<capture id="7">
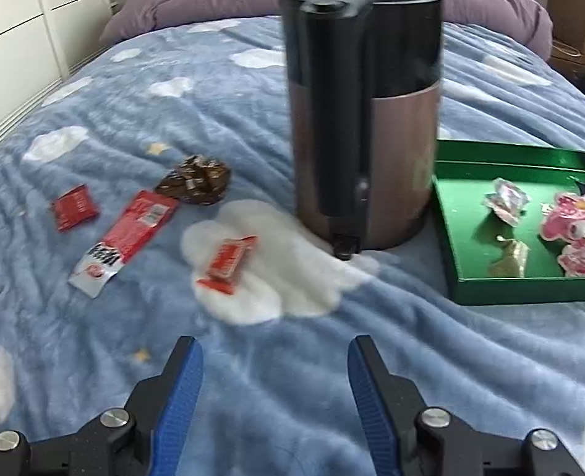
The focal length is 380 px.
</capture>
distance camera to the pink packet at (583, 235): 30 cm
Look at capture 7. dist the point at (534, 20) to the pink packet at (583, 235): 116 cm
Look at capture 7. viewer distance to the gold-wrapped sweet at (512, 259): 30 cm
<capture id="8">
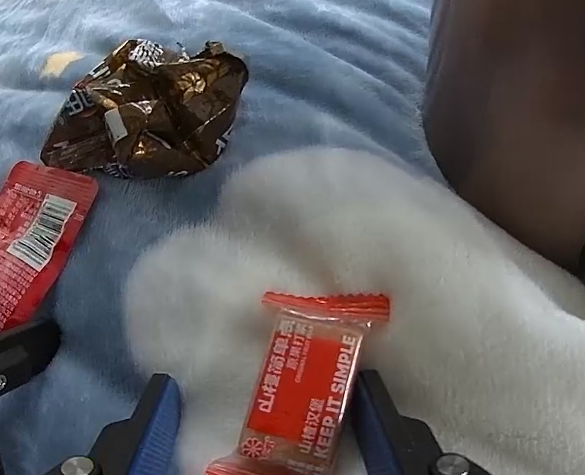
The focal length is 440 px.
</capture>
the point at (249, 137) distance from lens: 16 cm
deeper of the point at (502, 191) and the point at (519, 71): the point at (502, 191)
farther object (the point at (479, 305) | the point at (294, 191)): the point at (294, 191)
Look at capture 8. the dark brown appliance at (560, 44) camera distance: 8 cm
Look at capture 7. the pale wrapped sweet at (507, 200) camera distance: 35 cm
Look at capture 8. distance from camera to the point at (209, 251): 13 cm
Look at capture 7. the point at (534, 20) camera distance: 97 cm
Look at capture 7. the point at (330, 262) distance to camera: 32 cm
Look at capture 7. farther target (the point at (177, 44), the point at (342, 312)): the point at (177, 44)
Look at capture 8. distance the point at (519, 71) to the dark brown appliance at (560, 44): 2 cm
